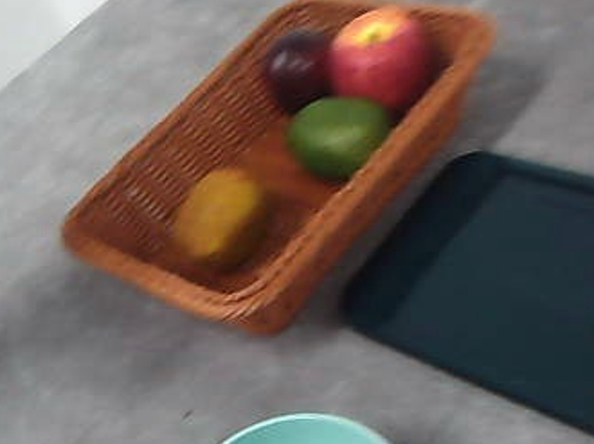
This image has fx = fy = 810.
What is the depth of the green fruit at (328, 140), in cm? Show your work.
True size ≈ 6.0 cm
Edges: (304, 165), (370, 99)
Size in pixels = √((370 − 304)² + (165 − 99)²) = 93 px
Depth = focal length × true size / size in pixels = 810 × 6.0 / 93 = 52.3 cm
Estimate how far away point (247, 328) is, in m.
0.497
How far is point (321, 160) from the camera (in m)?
0.536
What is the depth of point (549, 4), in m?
0.632
